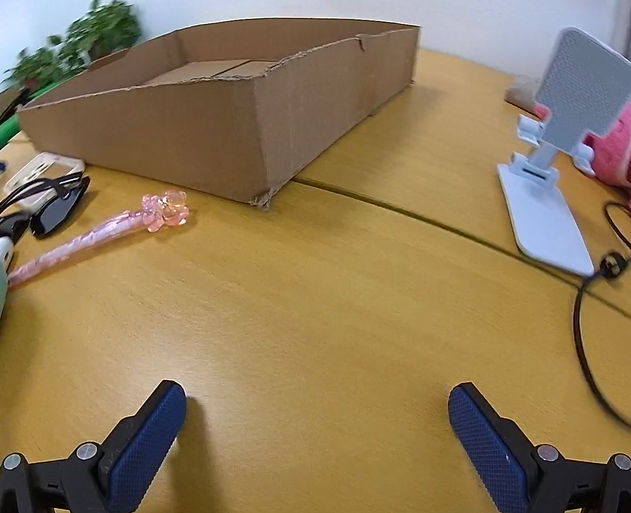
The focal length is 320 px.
> distance from camera to point (x=257, y=66)? No need to be exact. Tell me briefly.
That's 396mm.
> What's the 3D distance point (x=273, y=51) to point (x=278, y=458)? No need to be exact. Tell me briefly.
Somewhere around 493mm.
> Give me the range from the camera to point (x=273, y=51). No need to be exact. Tell me briefly.
I'd estimate 399mm.
